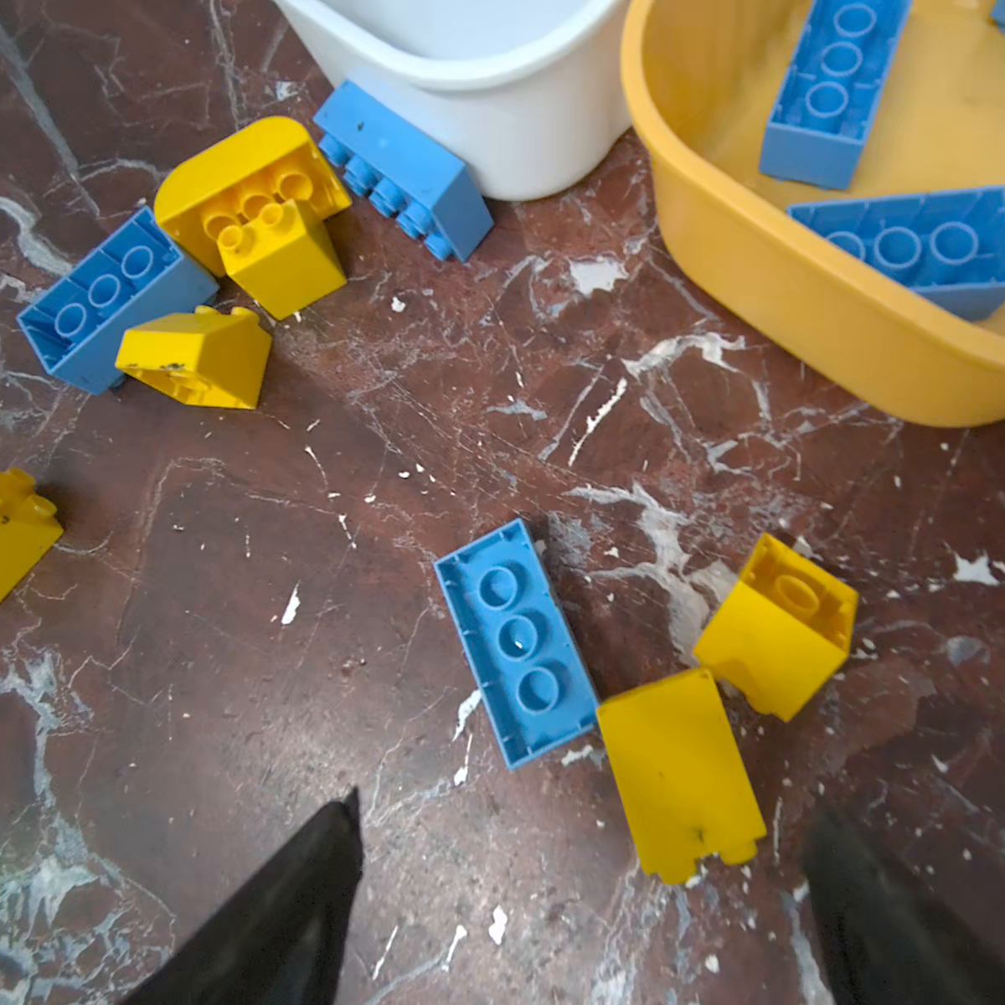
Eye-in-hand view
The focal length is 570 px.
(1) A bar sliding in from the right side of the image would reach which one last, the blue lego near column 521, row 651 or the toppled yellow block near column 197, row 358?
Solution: the toppled yellow block
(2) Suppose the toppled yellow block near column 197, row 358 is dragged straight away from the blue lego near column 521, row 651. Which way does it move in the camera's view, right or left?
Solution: left
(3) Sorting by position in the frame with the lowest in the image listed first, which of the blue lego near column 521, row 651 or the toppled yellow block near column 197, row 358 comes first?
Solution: the blue lego
